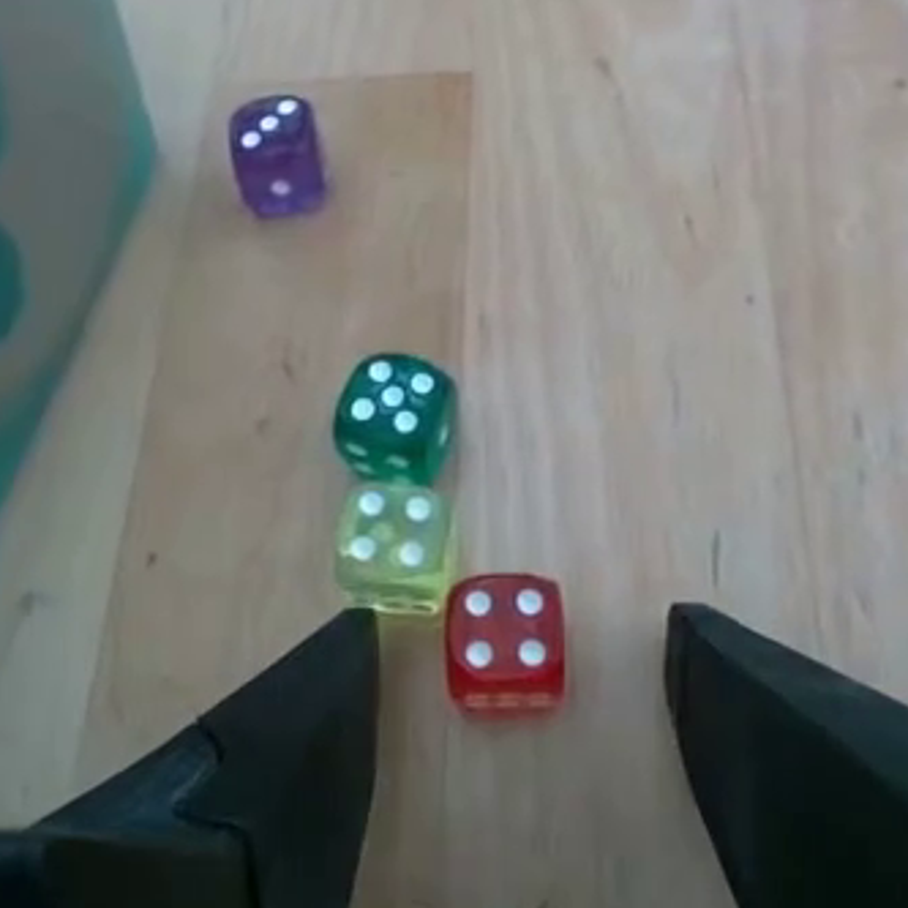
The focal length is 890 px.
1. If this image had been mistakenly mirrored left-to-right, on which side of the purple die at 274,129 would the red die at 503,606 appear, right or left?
Left.
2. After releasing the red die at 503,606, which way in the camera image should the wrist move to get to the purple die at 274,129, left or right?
Left.
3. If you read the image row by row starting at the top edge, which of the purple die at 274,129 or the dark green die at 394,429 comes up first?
The purple die.
